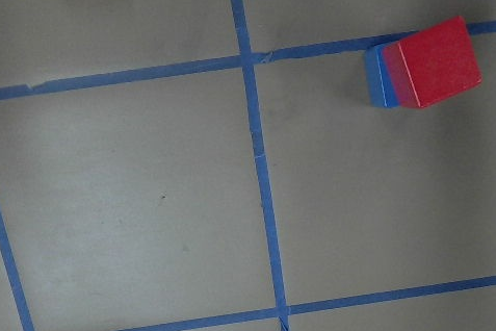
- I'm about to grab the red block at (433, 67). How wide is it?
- 2.3 inches
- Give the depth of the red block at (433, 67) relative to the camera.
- 13.2 inches
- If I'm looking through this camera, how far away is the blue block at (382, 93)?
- 15.3 inches
